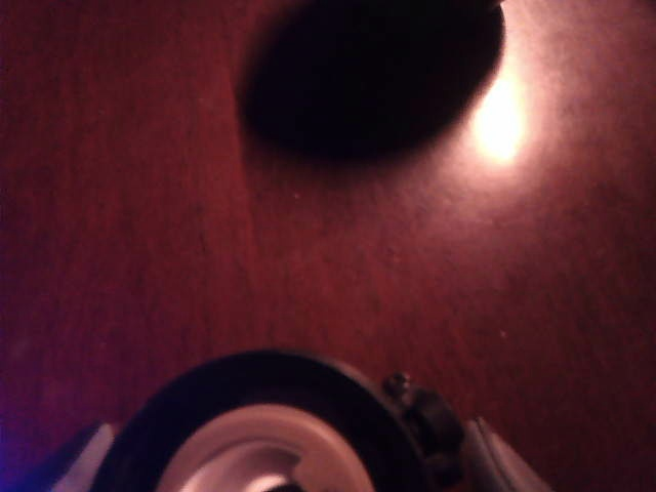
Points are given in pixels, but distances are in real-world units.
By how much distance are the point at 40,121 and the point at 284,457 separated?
147 millimetres

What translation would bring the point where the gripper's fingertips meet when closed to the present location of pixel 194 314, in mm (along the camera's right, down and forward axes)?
(-32, -17, 42)

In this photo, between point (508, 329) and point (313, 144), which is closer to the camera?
point (508, 329)

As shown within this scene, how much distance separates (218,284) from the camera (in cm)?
14.1

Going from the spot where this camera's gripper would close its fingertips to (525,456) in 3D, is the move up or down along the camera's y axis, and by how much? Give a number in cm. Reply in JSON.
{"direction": "down", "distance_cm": 1.9}

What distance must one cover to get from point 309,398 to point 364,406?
11mm

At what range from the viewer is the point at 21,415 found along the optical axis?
127mm

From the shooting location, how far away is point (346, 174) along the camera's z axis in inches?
6.15

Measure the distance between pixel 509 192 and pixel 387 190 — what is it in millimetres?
40

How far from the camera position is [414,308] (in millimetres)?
139

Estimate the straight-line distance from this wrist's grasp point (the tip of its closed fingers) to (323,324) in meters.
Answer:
0.044

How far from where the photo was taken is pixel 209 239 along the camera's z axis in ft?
0.483

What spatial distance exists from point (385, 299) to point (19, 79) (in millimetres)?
155

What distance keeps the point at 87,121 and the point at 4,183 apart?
0.111 ft

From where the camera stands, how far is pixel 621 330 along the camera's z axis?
0.136 m

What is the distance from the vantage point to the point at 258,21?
0.183 m

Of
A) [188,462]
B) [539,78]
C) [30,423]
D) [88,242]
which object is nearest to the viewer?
[188,462]

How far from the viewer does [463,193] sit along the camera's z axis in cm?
15.4

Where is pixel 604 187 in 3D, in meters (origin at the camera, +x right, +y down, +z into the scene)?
(0.089, -0.019, 0.155)

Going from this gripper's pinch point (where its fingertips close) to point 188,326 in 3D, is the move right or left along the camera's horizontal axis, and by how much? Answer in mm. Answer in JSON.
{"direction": "left", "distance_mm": 34}

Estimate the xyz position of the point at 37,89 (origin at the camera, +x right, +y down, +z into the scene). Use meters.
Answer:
(-0.107, -0.056, 0.169)

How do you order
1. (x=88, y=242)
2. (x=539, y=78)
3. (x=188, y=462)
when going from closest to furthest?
(x=188, y=462), (x=88, y=242), (x=539, y=78)

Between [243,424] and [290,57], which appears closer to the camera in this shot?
[243,424]

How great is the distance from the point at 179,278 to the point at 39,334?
4.2cm

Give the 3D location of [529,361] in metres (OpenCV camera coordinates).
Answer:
(0.056, 0.033, 0.133)

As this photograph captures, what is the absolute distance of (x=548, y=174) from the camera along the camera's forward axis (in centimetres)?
15.7

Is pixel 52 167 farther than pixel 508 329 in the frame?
Yes
